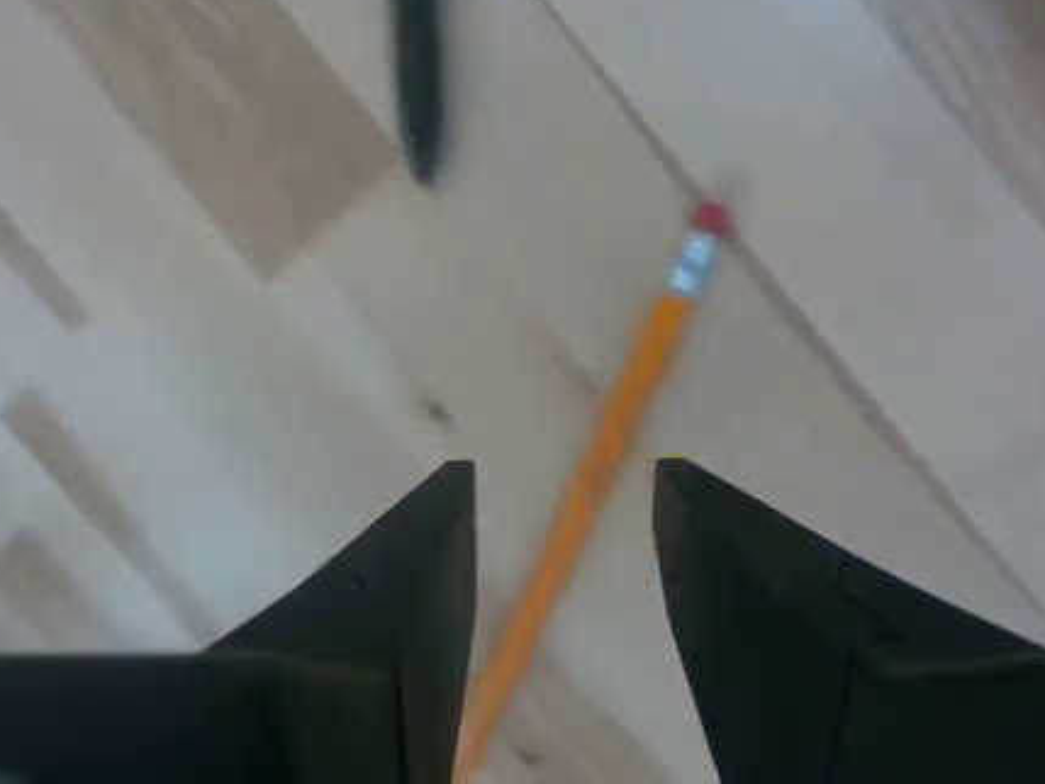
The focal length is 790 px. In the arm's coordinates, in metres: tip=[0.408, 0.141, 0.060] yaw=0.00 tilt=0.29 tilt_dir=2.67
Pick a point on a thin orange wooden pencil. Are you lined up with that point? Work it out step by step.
Thin orange wooden pencil: pixel (600, 461)
Spot straight below the gripper: (618, 366)
Gap right in the picture: about -0.004 m
Gap up in the picture: about -0.023 m
Picture right, in the arm's axes = (cos(yaw), sin(yaw)) = (cos(0.00), sin(0.00)) = (1.000, 0.000)
Picture up, in the arm's axes = (-sin(yaw), cos(yaw)) = (0.000, 1.000)
Move = gap right * picture right + gap up * picture up = -0.004 * (1.000, 0.000) + (-0.023) * (0.000, 1.000) = (-0.004, -0.023) m
Target = tip + move = (0.408, 0.141) + (-0.004, -0.023) = (0.404, 0.118) m
Distance to move = sqrt((-0.004)^2 + (-0.023)^2) = 0.023 m
Lined up (within 0.02 m)? 0.023 >= 0.02, so no
